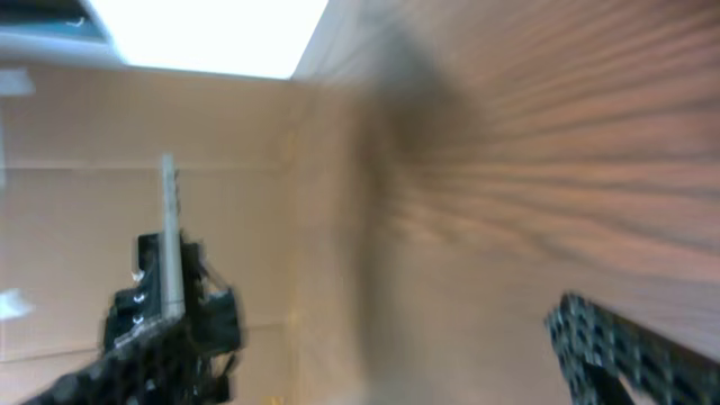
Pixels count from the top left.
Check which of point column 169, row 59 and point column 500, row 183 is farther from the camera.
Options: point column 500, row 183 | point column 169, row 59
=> point column 169, row 59
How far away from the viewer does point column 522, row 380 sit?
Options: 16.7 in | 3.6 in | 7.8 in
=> 7.8 in
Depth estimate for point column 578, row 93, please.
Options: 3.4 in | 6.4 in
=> 6.4 in
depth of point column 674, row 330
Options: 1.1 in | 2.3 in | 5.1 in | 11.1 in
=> 5.1 in
